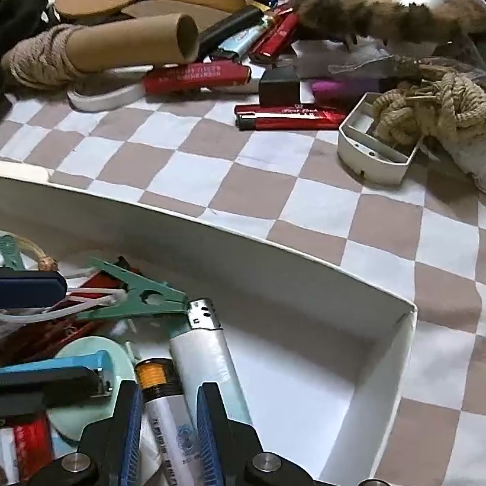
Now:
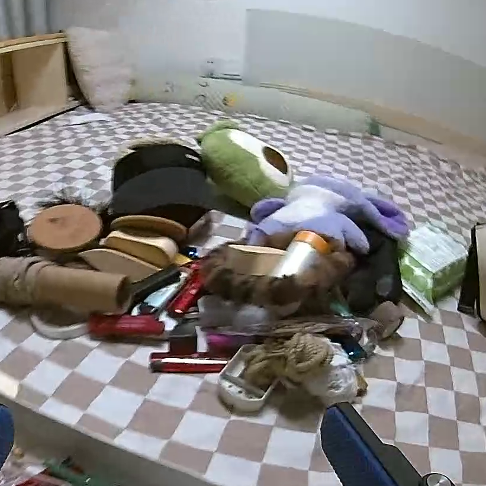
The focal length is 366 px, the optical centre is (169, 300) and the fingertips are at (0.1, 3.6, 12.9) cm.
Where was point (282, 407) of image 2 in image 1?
[428, 183]
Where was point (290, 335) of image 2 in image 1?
[439, 75]
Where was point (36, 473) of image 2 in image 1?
[74, 288]
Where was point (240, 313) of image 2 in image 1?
[354, 54]
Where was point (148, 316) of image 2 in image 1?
[225, 61]
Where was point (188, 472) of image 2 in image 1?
[316, 260]
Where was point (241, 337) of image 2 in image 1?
[363, 81]
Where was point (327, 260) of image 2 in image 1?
out of view
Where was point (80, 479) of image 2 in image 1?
[140, 282]
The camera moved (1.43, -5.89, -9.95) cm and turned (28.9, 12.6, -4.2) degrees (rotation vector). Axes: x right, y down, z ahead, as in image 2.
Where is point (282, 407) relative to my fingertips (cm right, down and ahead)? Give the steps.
Match in image 1: (428, 183)
Lens distortion: too large to triangulate
Depth by eye ≈ 31.3 cm
Right of the camera ≈ 10.3 cm
Down from the camera ≈ 9.8 cm
From the fingertips = (right, down, depth) - fingertips = (10.3, 9.8, 31.3) - (0.1, 3.6, 12.9) = (10.2, 6.2, 18.4) cm
Between the fingers? no
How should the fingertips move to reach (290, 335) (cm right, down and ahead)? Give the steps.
Match in image 1: (439, 75)
Lens distortion: too large to triangulate
Depth by eye ≈ 30.2 cm
Right of the camera ≈ 10.4 cm
Down from the camera ≈ 3.0 cm
From the fingertips = (right, down, depth) - fingertips = (10.4, 3.0, 30.2) - (0.1, 3.6, 12.9) = (10.3, -0.6, 17.3) cm
Between the fingers? no
